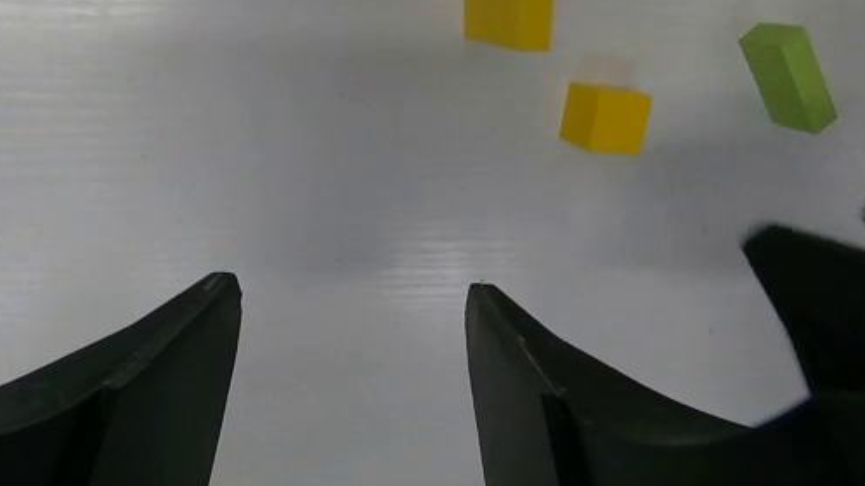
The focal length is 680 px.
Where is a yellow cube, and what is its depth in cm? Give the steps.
Position in the image: (605, 122)
Opposite edges: (566, 112), (646, 126)
Size in the image = √((646 − 566)² + (126 − 112)²) = 81 px
Actual size ≈ 3.3 cm
Depth = focal length × actual size / size in the image = 680 × 3.3 / 81 = 27.7 cm
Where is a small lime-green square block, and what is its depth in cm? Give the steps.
Position in the image: (779, 52)
Opposite edges: (767, 23), (811, 132)
Size in the image = √((811 − 767)² + (132 − 23)²) = 118 px
Actual size ≈ 5.3 cm
Depth = focal length × actual size / size in the image = 680 × 5.3 / 118 = 30.5 cm
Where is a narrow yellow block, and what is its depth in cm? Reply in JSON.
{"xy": [508, 9], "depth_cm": 23.4}
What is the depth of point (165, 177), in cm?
26.5
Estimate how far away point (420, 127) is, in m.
0.283
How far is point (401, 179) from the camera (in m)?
0.289
